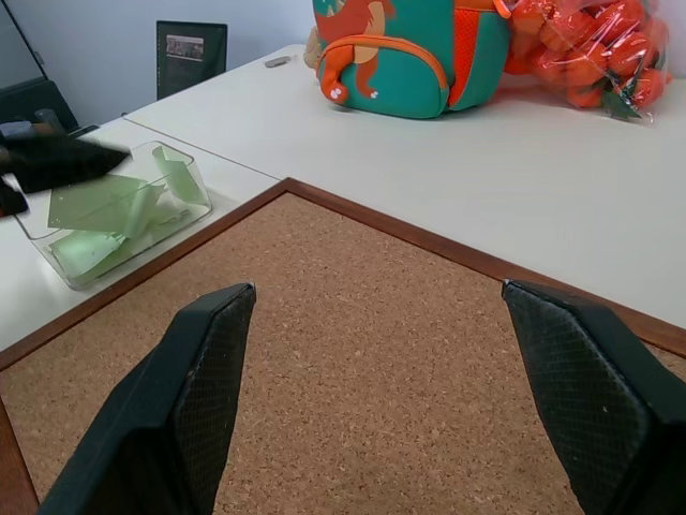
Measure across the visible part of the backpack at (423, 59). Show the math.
Actual size ≈ 21.6 cm
Edges: (319, 59), (506, 59)
Size in pixels = 506 - 319 = 187 px
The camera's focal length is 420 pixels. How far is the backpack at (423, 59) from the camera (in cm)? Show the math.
Distance = focal length · actual size / size in pixels = 420 · 21.6 / 187 = 48.5 cm
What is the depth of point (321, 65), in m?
0.527
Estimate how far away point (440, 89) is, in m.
0.444
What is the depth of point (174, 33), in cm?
93.6
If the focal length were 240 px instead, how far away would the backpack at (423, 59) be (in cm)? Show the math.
Distance = focal length · actual size / size in pixels = 240 · 21.6 / 187 = 27.7 cm
